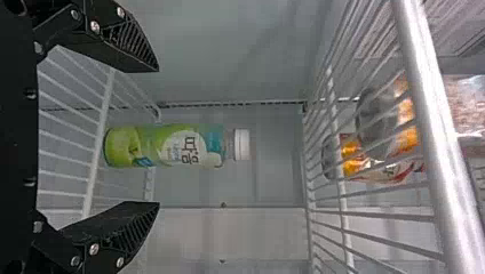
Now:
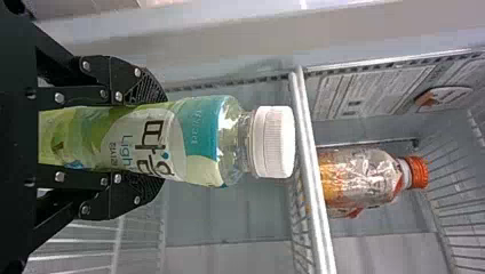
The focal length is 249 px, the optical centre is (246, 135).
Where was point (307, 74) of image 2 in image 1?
out of view
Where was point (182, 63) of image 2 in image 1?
out of view
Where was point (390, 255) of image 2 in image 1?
[421, 229]
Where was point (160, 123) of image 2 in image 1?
moved
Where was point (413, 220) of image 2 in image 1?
hidden
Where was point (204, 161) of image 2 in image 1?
moved
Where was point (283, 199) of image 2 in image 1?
[296, 160]
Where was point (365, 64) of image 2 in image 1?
out of view
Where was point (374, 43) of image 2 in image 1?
out of view
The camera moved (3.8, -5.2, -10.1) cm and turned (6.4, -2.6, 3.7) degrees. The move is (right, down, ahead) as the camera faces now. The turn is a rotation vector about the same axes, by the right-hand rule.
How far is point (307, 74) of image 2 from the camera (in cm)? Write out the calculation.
In image 1: out of view, so can't triangulate
Estimated depth ~ 31.0 cm
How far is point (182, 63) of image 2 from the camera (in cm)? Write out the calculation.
In image 1: out of view, so can't triangulate
Estimated depth ~ 28.3 cm
